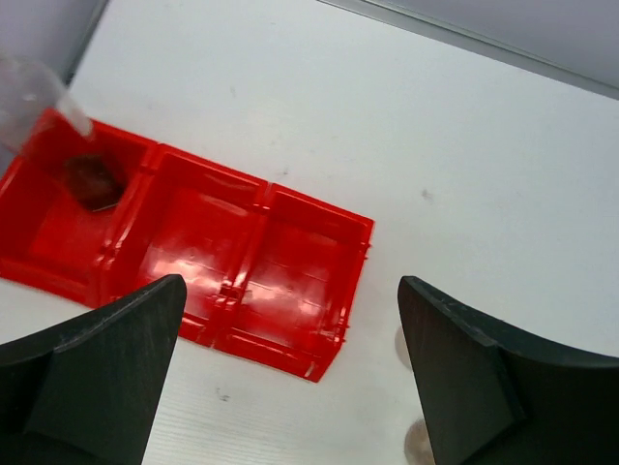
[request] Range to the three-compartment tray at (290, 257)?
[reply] Somewhere near 45.2 centimeters.
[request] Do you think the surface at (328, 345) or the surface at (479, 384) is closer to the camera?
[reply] The surface at (479, 384) is nearer.
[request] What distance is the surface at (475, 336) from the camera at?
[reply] The depth is 8.4 centimeters.
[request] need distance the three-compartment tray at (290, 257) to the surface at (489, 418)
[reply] Around 38.0 centimeters, point to point.
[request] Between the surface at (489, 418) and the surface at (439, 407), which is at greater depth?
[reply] The surface at (439, 407) is deeper.
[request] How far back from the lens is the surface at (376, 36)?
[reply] The camera is 55.8 centimeters from the surface at (376, 36).
